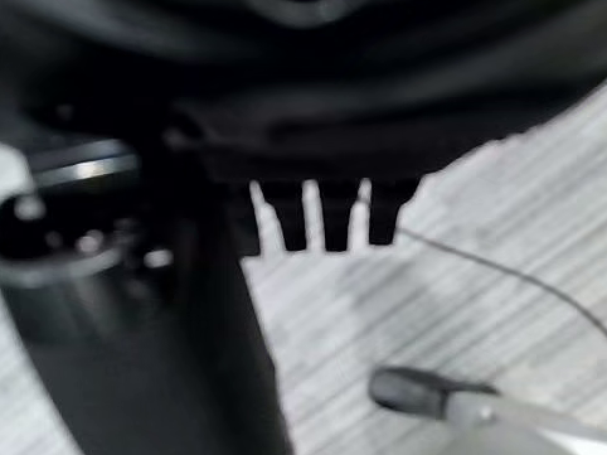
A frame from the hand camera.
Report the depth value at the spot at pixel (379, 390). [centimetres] About 56 centimetres from the camera.
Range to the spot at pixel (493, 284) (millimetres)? It's roughly 563 millimetres from the lens.
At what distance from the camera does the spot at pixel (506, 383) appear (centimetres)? About 55 centimetres from the camera.
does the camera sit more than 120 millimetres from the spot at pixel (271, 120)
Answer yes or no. No
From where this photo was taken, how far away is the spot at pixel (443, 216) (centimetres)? Looks like 58 centimetres.
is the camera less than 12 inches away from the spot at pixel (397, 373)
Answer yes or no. No
